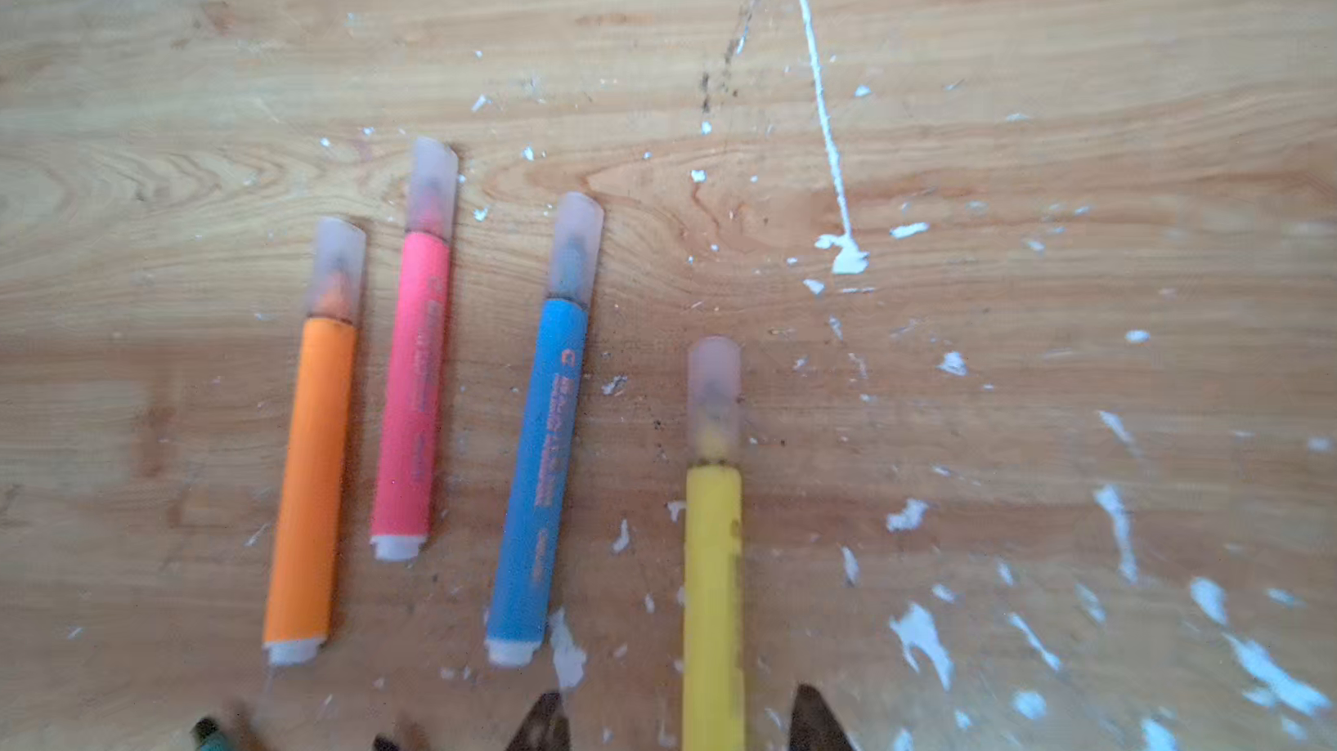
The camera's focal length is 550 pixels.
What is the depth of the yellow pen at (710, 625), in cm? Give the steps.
Actual span ≈ 1.5 cm
Edge pixels: (683, 625), (742, 625)
Span in the image = 742 - 683 = 59 px
Depth = focal length × actual span / span in the image = 550 × 1.5 / 59 = 14.0 cm
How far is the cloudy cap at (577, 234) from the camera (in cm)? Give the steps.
Actual span ≈ 3.6 cm
Edge pixels: (568, 300), (583, 194)
Span in the image = √((583 - 568)² + (300 - 194)²) = 107 px
Depth = focal length × actual span / span in the image = 550 × 3.6 / 107 = 18.5 cm
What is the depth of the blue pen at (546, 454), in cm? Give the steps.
Actual span ≈ 13.6 cm
Edge pixels: (510, 667), (590, 196)
Span in the image = √((590 - 510)² + (667 - 196)²) = 478 px
Depth = focal length × actual span / span in the image = 550 × 13.6 / 478 = 15.6 cm
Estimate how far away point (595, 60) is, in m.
0.211
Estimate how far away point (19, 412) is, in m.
0.206
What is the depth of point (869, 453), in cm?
15.9
